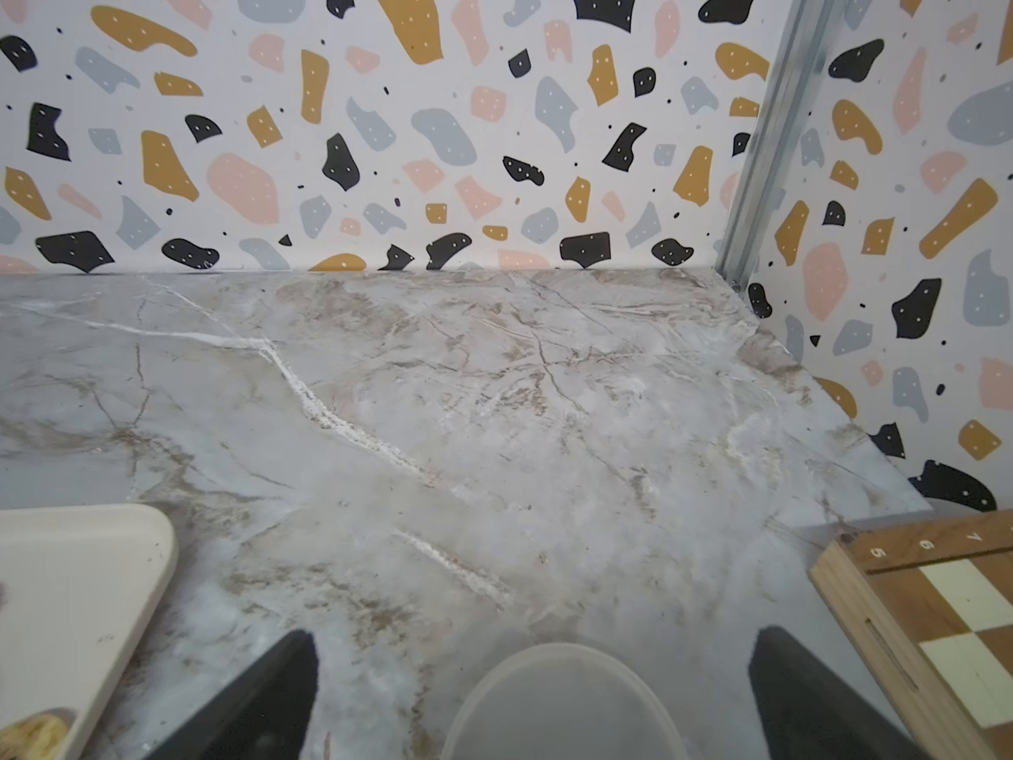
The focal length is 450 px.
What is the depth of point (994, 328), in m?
0.274
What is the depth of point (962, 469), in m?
0.292
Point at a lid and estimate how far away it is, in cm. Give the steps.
Pixel: (561, 728)
Opposite edges: (455, 721), (671, 721)
Span in pixels = 671 − 455 = 216 px
Actual span ≈ 8.1 cm
Depth = focal length × actual span / span in pixels = 450 × 8.1 / 216 = 16.9 cm
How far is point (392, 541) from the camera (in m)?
0.218
